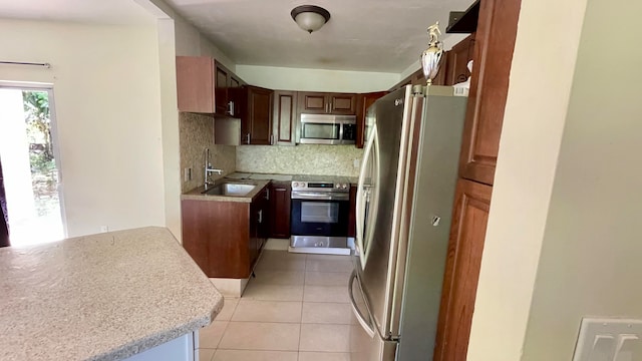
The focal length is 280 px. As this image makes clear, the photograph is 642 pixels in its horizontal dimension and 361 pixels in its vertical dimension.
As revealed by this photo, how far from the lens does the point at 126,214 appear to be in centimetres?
293

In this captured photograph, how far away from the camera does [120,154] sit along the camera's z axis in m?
2.86

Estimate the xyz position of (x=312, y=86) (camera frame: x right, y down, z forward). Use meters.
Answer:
(-0.12, -1.33, 4.00)

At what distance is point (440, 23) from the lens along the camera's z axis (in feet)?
7.70

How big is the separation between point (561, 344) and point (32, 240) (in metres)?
4.35

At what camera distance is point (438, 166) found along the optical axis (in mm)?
1116

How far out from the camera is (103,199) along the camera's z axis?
2902 mm

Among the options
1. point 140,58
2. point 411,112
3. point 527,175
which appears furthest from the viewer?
point 140,58

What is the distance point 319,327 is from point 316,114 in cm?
248

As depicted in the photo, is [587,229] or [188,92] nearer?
[587,229]

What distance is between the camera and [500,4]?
84 centimetres

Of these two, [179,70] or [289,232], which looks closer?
[179,70]

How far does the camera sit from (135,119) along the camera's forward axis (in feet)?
9.26

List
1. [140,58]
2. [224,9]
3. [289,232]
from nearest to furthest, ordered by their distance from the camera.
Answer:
[224,9] < [140,58] < [289,232]

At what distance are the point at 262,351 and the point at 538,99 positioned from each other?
7.11 feet

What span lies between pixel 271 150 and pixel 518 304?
12.5 feet

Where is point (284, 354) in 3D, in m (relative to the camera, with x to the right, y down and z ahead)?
(-0.25, 1.21, 1.96)

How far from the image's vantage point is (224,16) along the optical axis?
237 cm

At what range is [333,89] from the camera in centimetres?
402

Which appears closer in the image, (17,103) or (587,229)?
(587,229)

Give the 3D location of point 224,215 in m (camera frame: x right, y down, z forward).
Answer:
(-0.86, 0.31, 2.52)

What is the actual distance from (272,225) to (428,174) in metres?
2.78

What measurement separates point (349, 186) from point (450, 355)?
255 cm
